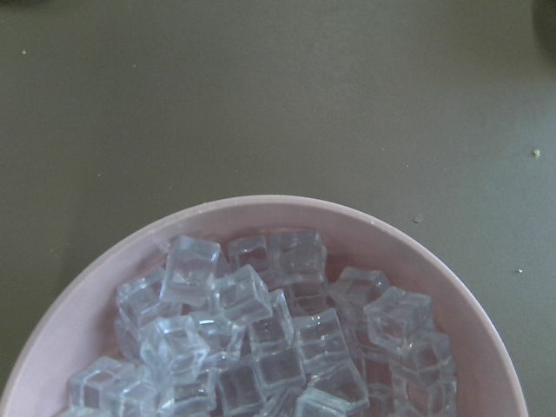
Prompt: Can you tell how far pixel (268,383) is from the camera in millimeters?
Response: The distance between the lens and pixel (268,383) is 198 mm.

Prompt: How far apart, point to point, are pixel (238,235) and pixel (494,27) in millimeters?
Response: In the real scene, pixel (238,235) and pixel (494,27) are separated by 250 mm, point to point.

Prompt: Is pixel (38,391) set back farther from the camera than pixel (512,22)?
Response: No

Prompt: For this photo, is pixel (309,304) or pixel (494,27) closer to the camera?
Response: Of pixel (309,304) and pixel (494,27), the lower depth value goes to pixel (309,304).

Prompt: What's the depth to pixel (238,235) in millimeters?
Response: From the viewpoint of this photo, pixel (238,235) is 187 mm away.

Prompt: I want to know how far pixel (374,274) is from the camera. (in millimeters)
Response: The distance between the lens and pixel (374,274) is 190 mm.

